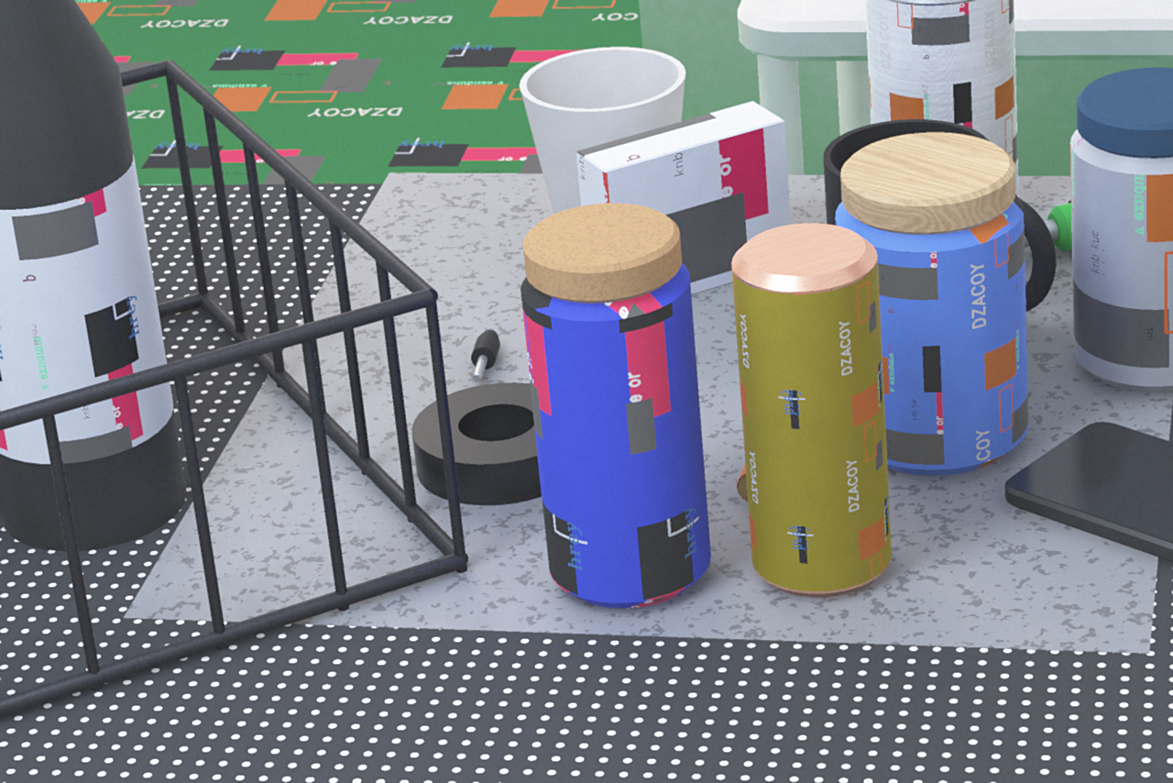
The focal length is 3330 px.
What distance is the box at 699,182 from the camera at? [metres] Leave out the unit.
1.47
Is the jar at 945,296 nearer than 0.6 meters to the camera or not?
nope
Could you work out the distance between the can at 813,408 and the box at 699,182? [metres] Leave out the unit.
0.28
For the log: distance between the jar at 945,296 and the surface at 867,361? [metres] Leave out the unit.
0.08
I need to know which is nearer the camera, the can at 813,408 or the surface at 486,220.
can at 813,408
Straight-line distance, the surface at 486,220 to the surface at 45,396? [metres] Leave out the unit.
0.34
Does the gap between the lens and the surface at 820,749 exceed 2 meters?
nope
